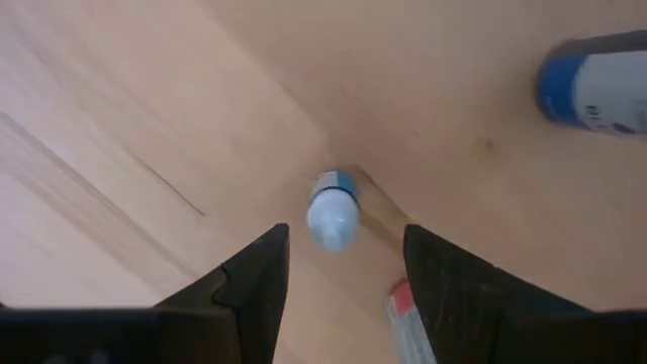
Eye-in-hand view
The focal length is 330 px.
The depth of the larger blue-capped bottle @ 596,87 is 102 millimeters.
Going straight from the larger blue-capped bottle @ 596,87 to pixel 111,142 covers 181 millimeters.
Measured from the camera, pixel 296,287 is 160 millimeters away.
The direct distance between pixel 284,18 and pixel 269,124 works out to 41 millimeters.
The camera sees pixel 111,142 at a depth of 140 millimeters.
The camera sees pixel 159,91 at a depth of 133 millimeters.
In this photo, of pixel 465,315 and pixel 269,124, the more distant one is pixel 269,124.
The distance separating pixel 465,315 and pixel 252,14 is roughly 120 millimeters.
